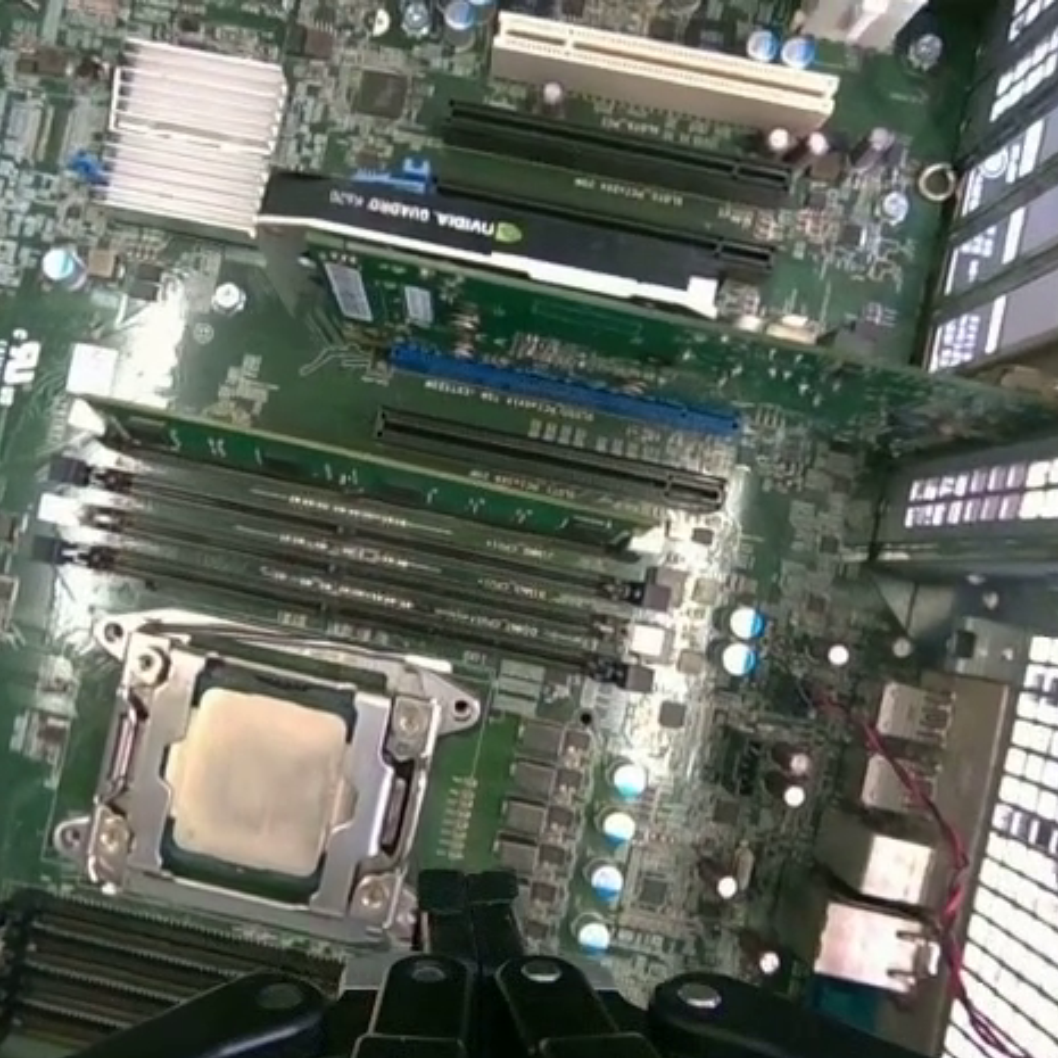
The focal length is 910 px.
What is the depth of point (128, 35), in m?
0.24
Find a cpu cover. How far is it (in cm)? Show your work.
Location: (151, 738)
Opposite edges: (109, 745), (419, 809)
Size in pixels = √((419 − 109)² + (809 − 745)²) = 317 px
True size ≈ 8.2 cm
Distance from the camera = focal length × true size / size in pixels = 910 × 8.2 / 317 = 23.5 cm
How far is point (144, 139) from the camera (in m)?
0.23
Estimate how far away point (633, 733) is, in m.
0.23
